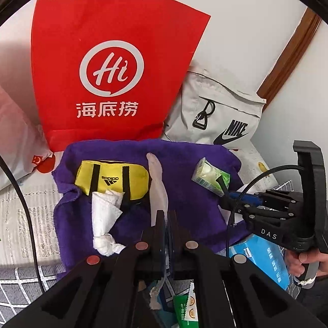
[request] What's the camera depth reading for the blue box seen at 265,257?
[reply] 18.2 cm
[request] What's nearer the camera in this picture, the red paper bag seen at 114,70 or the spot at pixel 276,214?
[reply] the spot at pixel 276,214
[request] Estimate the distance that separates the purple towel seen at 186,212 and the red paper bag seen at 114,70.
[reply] 24.4 cm
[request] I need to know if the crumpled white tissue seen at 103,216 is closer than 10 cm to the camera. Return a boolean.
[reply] false
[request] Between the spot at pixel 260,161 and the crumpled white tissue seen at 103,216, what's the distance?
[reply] 52.7 cm
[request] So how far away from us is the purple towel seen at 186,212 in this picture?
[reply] 25.3 cm
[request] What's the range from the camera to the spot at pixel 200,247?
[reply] 6.8 cm
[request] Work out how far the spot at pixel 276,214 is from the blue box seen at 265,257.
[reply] 11.1 cm
